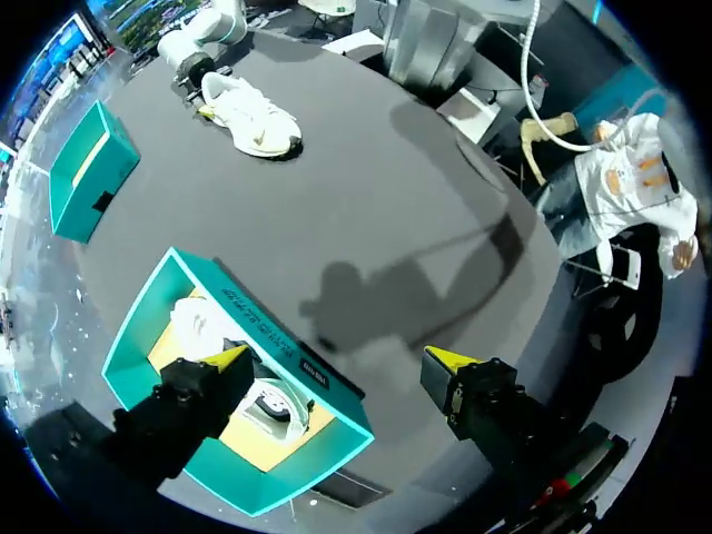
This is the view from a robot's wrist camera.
How far off is the spot at pixel (x=518, y=364) from whoever took this picture? Reply in plain English. -> Roughly 121.3 cm.
What's the front-to-back distance from the spot at pixel (x=337, y=403) to the spot at pixel (x=248, y=437), relative to the camera? Reply in plain English. -> 6.8 cm farther.
Let me check the distance from the spot at pixel (x=247, y=409) to the spot at pixel (x=225, y=135). Reply in plain English. -> Roughly 54.5 cm.
Along the viewing direction, how far away is the spot at pixel (x=383, y=190)? Reply in plain English. -> I'd estimate 43.7 cm.
Depth estimate for the spot at pixel (x=225, y=135), please. Reply in plain English. -> It's 41.9 cm away.
